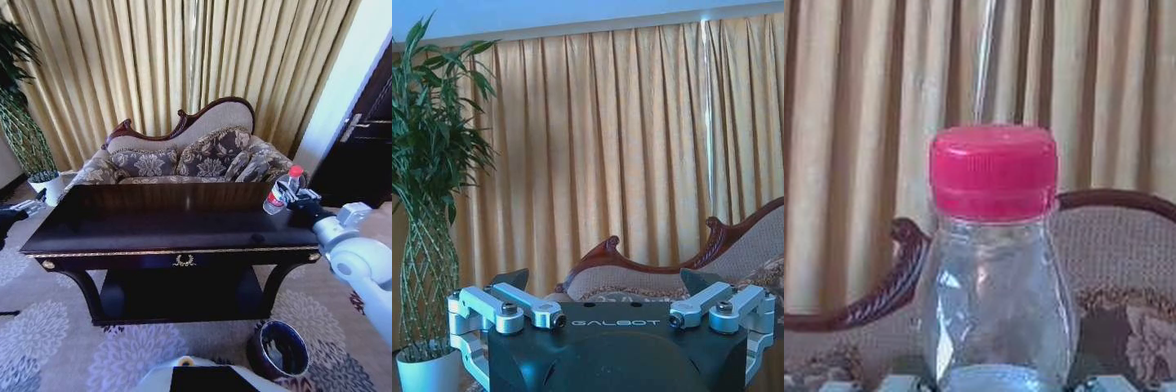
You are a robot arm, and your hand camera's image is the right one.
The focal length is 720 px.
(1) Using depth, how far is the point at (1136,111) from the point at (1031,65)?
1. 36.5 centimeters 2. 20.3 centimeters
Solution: 1
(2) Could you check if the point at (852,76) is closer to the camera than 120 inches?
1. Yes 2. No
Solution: 1
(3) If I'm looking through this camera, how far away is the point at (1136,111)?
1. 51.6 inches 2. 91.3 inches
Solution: 2
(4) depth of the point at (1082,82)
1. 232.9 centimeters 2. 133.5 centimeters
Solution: 1
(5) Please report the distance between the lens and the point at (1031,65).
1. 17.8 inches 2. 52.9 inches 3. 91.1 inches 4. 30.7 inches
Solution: 3
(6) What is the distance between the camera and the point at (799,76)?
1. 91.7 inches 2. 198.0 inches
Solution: 1
